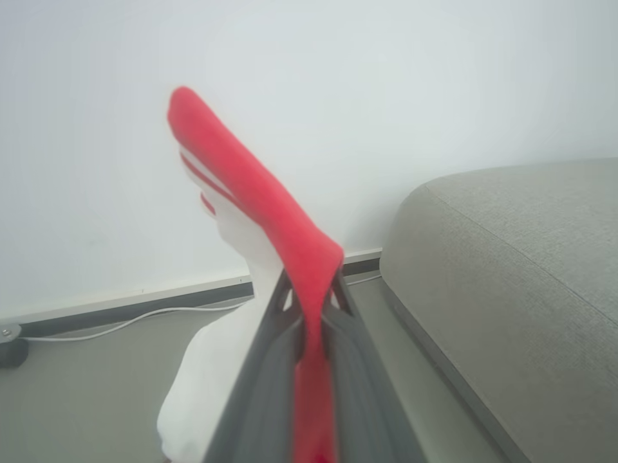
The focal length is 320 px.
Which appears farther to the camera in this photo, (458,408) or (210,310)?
(210,310)

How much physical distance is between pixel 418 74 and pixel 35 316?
3.012 feet

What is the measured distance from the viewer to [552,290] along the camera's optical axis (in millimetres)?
371

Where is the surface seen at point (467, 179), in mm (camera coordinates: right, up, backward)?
(300, 99, -590)

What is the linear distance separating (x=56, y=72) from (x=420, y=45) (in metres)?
0.60

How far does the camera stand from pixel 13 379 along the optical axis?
577mm

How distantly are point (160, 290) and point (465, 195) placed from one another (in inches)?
25.84

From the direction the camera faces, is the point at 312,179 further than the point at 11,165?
Yes

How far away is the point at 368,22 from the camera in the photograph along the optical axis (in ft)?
1.78

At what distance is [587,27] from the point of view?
0.67 m

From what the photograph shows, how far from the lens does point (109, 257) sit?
2.069 ft

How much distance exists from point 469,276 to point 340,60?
42.7 cm

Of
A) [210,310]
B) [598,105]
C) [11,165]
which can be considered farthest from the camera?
[598,105]

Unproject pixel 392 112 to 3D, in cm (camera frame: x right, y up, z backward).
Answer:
(17.4, 24.8, -65.6)

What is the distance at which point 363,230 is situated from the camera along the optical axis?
82.4cm

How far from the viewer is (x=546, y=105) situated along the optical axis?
0.78 m

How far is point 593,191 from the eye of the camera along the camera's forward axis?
0.51m
